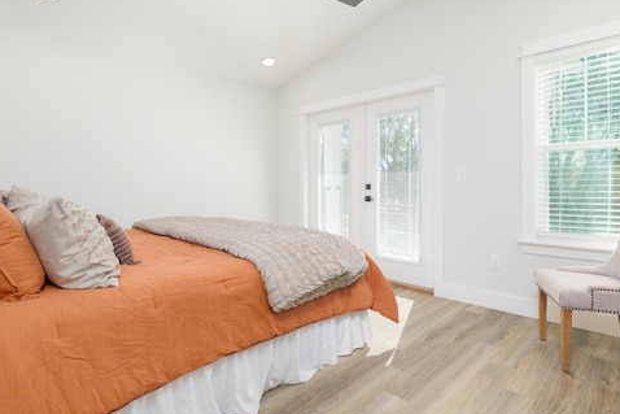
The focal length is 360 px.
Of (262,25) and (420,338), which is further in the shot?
(262,25)

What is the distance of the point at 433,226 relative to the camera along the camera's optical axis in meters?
3.34

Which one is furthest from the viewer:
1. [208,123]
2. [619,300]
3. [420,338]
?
[208,123]

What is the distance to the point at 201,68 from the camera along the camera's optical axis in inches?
158

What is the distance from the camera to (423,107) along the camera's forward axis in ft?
11.1

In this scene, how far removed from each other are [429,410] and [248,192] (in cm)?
342

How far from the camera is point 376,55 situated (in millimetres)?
3695

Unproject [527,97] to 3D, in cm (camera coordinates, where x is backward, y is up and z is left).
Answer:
(-270, 84, -168)

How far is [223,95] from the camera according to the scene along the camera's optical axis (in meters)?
4.32

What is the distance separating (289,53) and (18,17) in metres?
2.39

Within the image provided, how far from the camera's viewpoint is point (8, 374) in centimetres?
105

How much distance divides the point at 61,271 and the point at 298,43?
3317 mm

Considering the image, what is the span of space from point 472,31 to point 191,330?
10.2 ft

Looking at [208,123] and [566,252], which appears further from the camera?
[208,123]

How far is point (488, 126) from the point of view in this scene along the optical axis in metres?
2.93

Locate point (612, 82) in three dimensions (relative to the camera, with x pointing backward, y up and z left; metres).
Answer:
(-2.38, 0.86, -2.08)

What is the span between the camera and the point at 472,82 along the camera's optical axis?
300 cm

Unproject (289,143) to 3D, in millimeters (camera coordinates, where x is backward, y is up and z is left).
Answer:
(-4753, 850, 259)

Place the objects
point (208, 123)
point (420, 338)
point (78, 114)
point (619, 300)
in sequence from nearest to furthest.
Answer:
point (619, 300)
point (420, 338)
point (78, 114)
point (208, 123)

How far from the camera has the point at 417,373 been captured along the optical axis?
6.64 ft

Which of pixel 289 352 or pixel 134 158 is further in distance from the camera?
pixel 134 158

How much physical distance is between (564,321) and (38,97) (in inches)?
164

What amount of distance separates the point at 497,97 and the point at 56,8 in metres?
3.59
